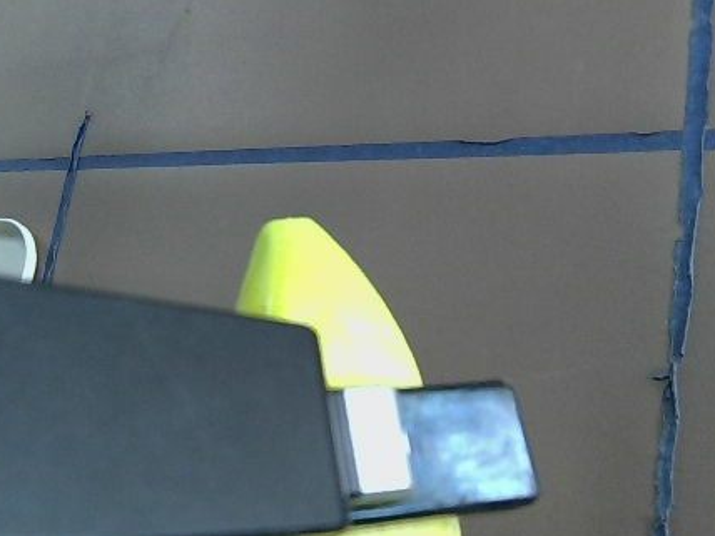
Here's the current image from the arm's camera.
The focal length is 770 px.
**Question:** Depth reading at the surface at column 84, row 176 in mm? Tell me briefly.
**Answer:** Somewhere near 537 mm.

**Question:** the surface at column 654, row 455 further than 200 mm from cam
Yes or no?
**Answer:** Yes.

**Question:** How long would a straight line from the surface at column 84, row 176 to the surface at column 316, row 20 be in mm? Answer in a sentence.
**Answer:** It's about 197 mm.

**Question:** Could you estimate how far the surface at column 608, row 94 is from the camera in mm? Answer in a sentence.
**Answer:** The camera is 393 mm from the surface at column 608, row 94.

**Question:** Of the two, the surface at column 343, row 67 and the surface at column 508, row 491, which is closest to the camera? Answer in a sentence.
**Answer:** The surface at column 508, row 491 is nearer the lens.

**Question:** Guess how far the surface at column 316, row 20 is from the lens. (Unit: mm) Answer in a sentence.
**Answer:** Its depth is about 484 mm.

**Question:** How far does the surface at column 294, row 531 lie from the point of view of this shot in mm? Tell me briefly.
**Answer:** 99 mm, roughly.

